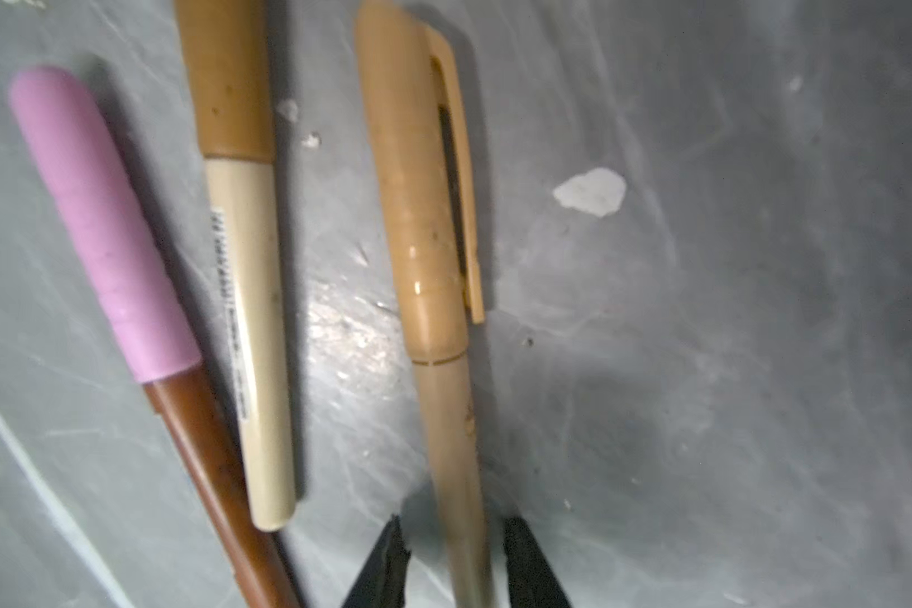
Q1. If this image were split down the middle into two tiles, which tile would lack the pink cap located at <101, 232>, left or right?
A) right
B) left
A1. A

Q2. If a robot sorting these two by position mixed up its rule and ordered them right-to-left instead of left-to-right, which comes first, the tan clipped cap located at <415, 202> or the brown cap located at <229, 81>?
A) the tan clipped cap
B) the brown cap
A2. A

Q3. Using column numbers that increase to the right, is the column of the brown cap located at <229, 81> the smaller number compared with the tan barrel located at <458, 493>?
A) yes
B) no
A3. A

Q4. An arrow in the image starts at the tan barrel located at <458, 493> and ends at the pink cap located at <101, 232>. Ignoring vertical movement, which way does it point, left or right?
A) left
B) right
A4. A

